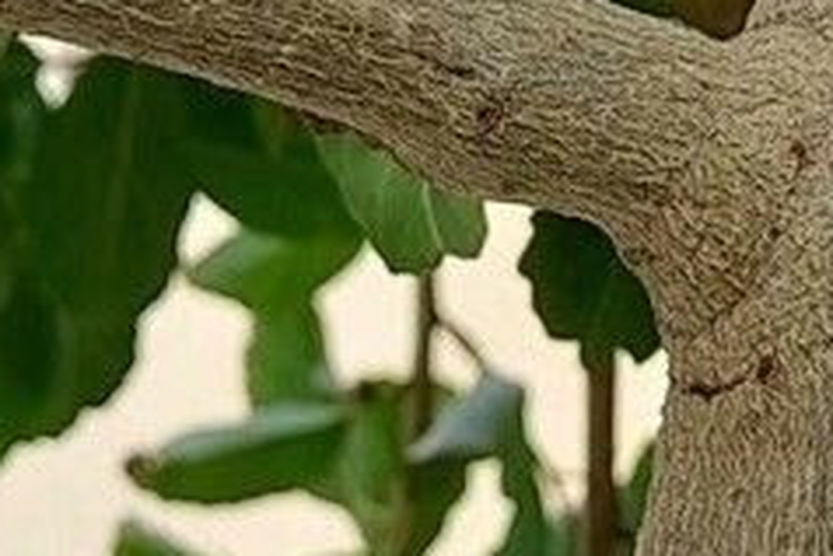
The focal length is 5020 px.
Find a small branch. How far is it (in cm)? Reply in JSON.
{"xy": [596, 547], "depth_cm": 130.3}
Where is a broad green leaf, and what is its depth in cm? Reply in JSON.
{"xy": [106, 218], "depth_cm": 123.4}
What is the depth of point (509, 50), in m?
0.820
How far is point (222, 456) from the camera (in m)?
1.519
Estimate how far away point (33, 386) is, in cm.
128.1
